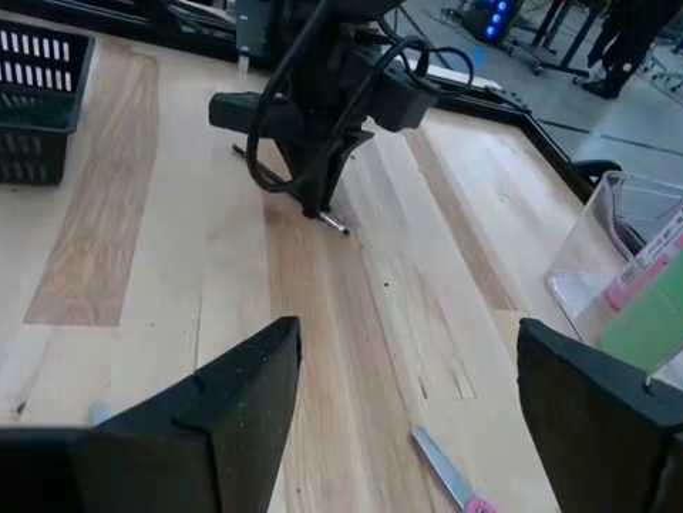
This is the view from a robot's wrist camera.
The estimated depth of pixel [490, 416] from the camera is 29.1 cm.
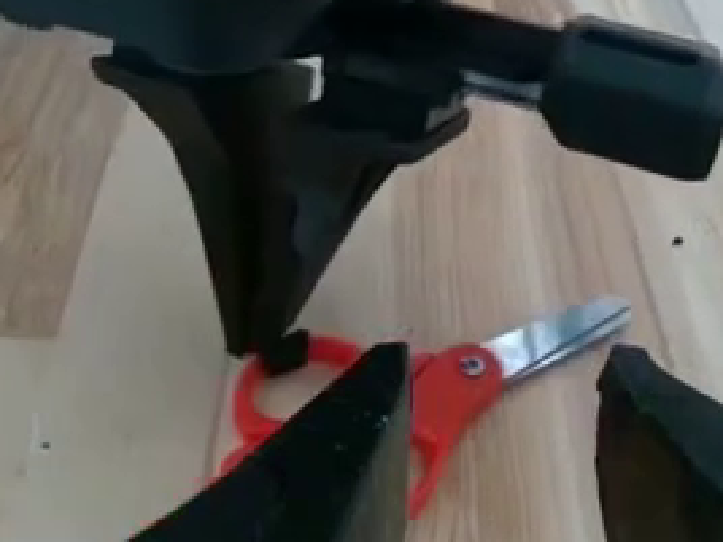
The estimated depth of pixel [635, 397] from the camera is 8.6 cm.
